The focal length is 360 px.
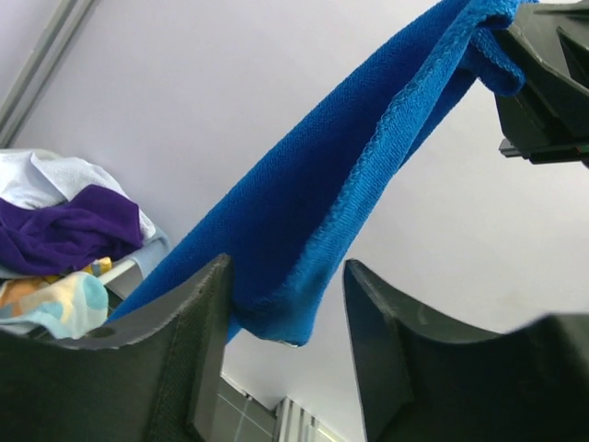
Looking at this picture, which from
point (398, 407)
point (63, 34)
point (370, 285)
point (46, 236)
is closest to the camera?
point (398, 407)

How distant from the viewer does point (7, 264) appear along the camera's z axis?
469 mm

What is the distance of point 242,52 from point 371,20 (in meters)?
0.21

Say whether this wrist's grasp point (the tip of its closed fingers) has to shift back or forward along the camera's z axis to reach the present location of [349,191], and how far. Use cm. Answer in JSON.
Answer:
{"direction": "back", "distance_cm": 1.8}

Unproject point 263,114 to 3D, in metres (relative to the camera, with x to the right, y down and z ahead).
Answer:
(-0.053, -0.182, 0.606)

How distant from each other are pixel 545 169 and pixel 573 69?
476mm

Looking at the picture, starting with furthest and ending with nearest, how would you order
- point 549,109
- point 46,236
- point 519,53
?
point 46,236
point 549,109
point 519,53

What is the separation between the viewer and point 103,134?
0.64 m

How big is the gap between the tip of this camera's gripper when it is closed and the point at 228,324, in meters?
0.03

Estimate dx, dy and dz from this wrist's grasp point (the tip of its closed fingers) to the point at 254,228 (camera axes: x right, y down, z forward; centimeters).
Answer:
(-1.5, -1.6, 0.9)

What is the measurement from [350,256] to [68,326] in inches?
16.89

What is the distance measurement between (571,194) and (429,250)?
0.23 meters

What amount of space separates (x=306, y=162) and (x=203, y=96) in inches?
20.20

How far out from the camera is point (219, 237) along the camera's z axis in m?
0.16

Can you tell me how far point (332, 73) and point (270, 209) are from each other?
1.600ft

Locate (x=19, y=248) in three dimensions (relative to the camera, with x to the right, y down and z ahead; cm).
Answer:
(-37.0, 3.4, 48.0)

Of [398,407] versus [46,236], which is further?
[46,236]

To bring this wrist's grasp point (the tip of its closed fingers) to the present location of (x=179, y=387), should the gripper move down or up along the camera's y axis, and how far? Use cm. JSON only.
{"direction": "down", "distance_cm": 2.0}

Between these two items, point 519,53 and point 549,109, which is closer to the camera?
point 519,53

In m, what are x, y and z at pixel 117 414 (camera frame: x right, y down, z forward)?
(-0.029, 0.032, 0.059)

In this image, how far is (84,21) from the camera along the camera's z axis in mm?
586

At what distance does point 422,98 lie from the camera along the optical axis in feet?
0.43

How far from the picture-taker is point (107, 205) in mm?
563

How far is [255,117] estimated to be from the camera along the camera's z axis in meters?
0.61

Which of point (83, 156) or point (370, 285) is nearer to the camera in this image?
point (370, 285)

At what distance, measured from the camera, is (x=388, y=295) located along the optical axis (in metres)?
0.10

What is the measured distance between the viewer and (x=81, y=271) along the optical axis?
0.51 m
